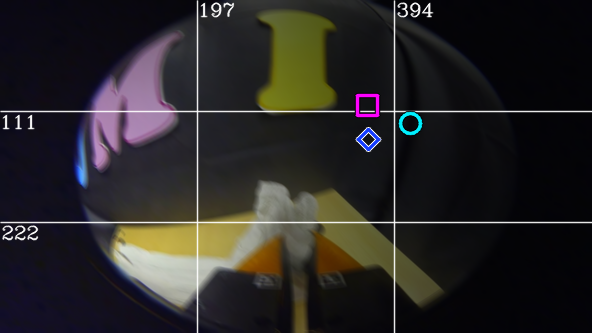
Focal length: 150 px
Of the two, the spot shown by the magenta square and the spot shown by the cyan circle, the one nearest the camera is the spot shown by the magenta square.
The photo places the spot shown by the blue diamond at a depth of fourteen inches.
